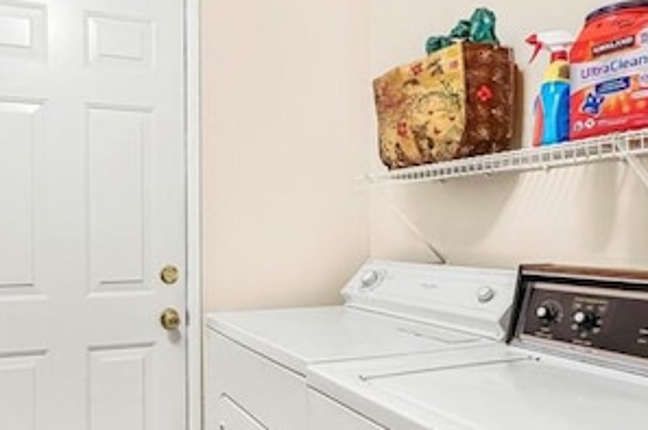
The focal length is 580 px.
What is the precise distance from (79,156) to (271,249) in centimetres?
81

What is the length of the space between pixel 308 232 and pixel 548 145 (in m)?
1.07

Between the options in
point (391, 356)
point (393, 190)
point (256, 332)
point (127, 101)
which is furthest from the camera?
point (393, 190)

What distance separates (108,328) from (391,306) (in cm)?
98

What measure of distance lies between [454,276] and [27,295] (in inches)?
54.6

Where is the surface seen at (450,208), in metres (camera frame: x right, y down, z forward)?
(0.41, -0.02, 2.11)

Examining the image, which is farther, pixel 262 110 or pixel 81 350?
pixel 262 110

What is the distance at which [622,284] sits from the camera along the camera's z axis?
4.65 feet

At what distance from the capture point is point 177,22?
83.1 inches

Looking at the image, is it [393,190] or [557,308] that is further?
[393,190]

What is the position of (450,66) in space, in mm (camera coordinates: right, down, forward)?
(346, -425, 1773)

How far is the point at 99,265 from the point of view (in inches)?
77.0

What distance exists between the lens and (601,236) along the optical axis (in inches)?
63.9

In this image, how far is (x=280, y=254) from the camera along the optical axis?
2.30 metres

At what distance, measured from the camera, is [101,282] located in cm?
196

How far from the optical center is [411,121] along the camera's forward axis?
74.7 inches

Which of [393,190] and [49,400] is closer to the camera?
[49,400]

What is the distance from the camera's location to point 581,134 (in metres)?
1.40

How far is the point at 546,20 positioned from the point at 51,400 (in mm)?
1949

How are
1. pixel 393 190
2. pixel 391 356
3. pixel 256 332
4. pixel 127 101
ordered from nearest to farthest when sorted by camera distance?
1. pixel 391 356
2. pixel 256 332
3. pixel 127 101
4. pixel 393 190

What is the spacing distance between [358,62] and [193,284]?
45.4 inches

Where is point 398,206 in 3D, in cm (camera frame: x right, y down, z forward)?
(27, -3, 236)

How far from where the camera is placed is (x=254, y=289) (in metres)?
2.24
